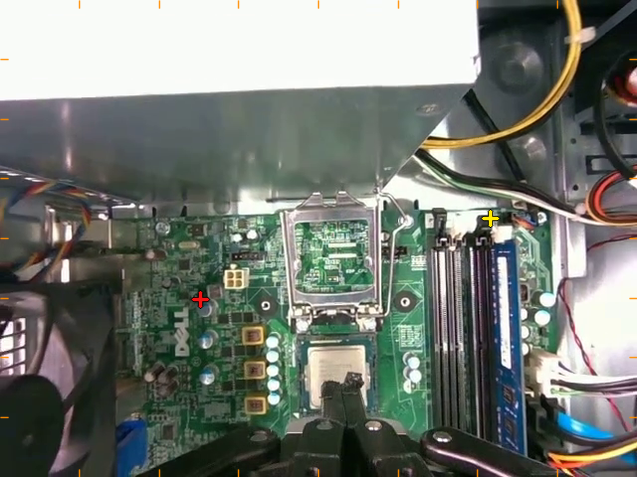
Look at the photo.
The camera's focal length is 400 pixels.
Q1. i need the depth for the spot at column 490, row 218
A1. 19.7 cm

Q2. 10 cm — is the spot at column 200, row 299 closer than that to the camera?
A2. no

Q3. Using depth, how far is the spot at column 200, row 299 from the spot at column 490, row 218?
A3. 15.7 cm

